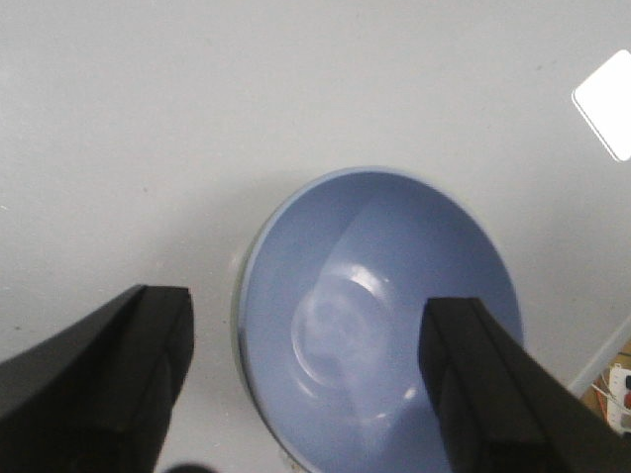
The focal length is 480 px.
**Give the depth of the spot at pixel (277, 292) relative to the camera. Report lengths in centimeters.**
25.3

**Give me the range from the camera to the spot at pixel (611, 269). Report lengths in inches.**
12.3

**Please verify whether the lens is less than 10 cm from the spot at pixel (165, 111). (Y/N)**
N.

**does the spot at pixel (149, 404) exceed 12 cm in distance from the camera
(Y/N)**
N.

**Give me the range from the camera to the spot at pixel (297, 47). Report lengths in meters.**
0.272

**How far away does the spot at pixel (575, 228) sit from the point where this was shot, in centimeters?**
30.8

